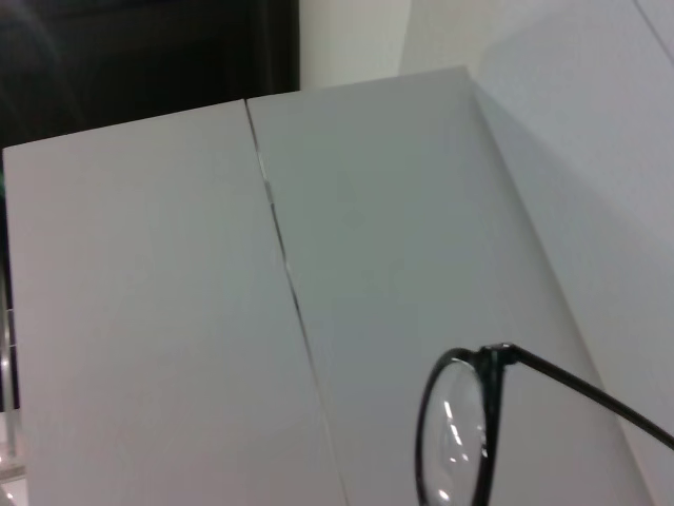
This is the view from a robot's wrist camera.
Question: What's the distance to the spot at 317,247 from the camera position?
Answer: 0.880m

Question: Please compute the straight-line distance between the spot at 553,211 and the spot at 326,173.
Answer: 0.319m

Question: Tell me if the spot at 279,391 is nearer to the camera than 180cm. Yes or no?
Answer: Yes

